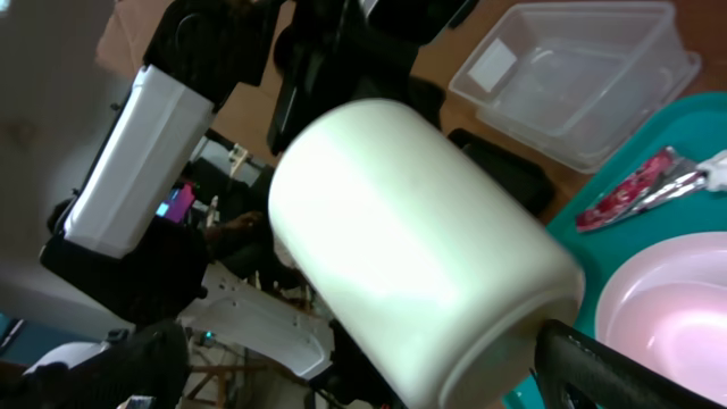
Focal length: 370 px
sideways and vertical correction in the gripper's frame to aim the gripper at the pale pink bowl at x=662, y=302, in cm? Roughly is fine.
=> 30 to the right and 17 down
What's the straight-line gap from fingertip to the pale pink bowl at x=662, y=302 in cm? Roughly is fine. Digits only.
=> 40
